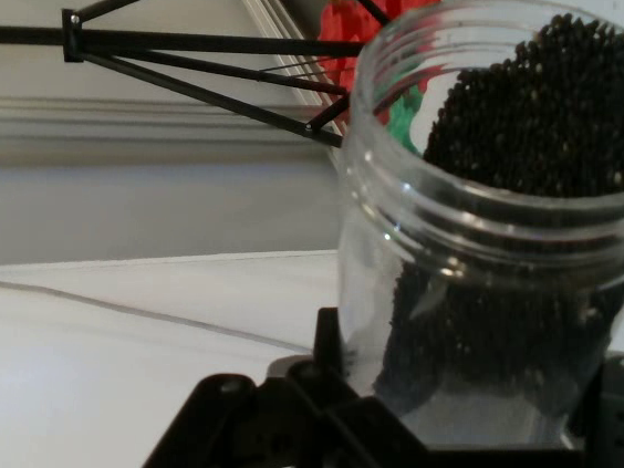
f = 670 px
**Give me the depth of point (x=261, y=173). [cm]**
It's about 112.5 cm away.

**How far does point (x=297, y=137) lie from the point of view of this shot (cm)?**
Approximately 117.9 cm.

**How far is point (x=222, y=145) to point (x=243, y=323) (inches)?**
approx 15.7 in

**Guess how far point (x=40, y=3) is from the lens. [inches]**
The depth is 59.1 in.

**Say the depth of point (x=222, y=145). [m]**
The depth is 1.137 m.

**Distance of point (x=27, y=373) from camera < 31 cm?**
no

